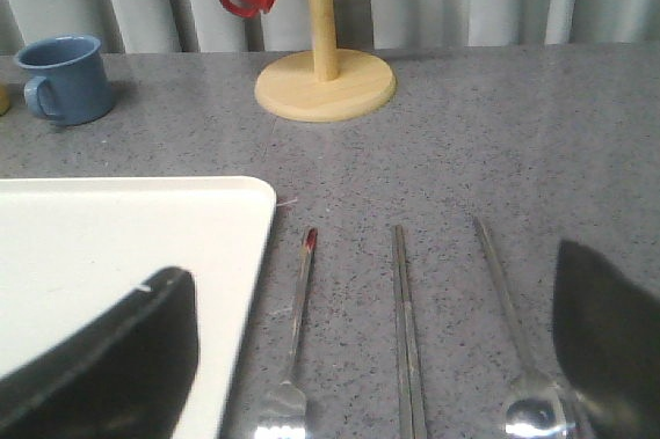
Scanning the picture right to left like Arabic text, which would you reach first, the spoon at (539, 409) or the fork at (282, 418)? the spoon
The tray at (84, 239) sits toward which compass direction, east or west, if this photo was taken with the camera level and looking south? east
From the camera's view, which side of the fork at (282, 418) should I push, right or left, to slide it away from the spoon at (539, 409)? right
